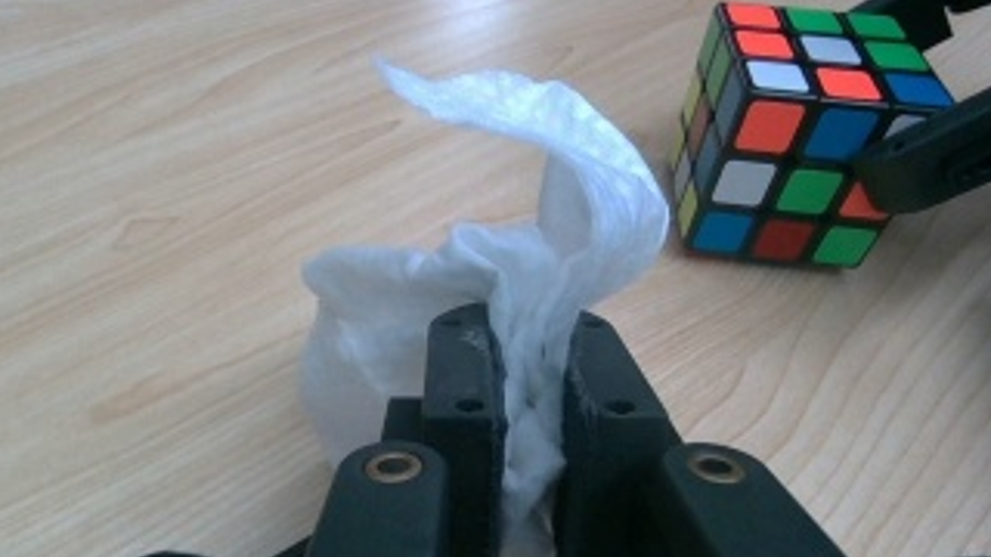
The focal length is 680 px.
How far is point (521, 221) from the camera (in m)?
0.226
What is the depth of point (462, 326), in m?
0.100
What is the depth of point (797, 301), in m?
0.211
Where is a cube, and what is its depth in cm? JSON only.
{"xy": [816, 85], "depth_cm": 17.7}
